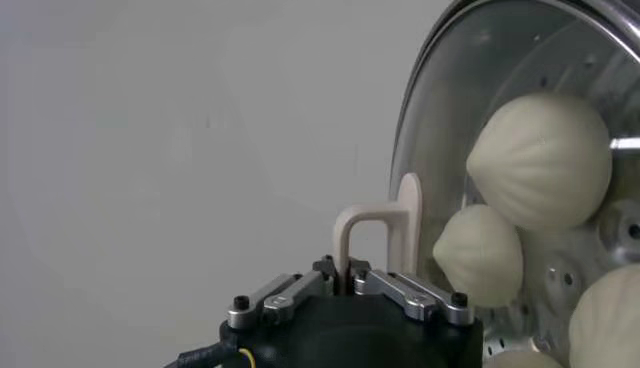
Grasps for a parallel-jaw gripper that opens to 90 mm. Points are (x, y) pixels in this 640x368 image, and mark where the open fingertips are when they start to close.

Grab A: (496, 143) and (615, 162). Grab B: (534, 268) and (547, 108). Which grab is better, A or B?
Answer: A

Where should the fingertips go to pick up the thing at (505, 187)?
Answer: [[517, 234], [563, 78]]

